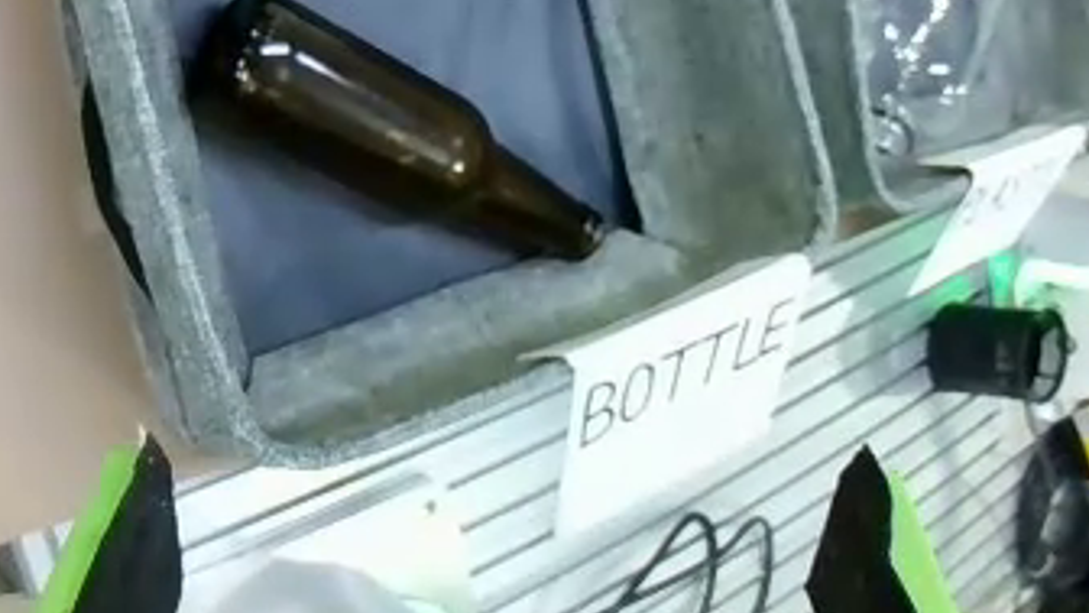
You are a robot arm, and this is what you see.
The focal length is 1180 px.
- required jaw opening for the brown bottle @ <277, 72> (inches): 2
- sensor-to-sign @ <675, 394> distance (inches): 18
